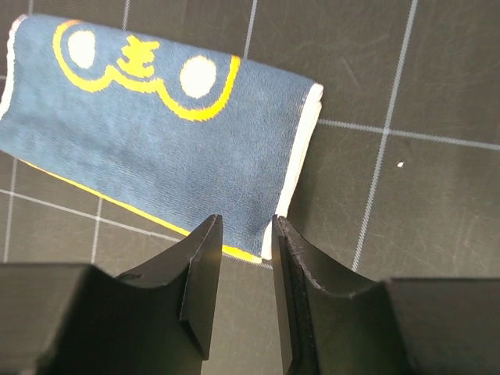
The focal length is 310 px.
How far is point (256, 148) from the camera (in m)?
0.198
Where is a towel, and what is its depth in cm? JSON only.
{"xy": [181, 133], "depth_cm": 21.6}
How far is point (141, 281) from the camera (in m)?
0.067
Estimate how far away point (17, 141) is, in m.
0.246
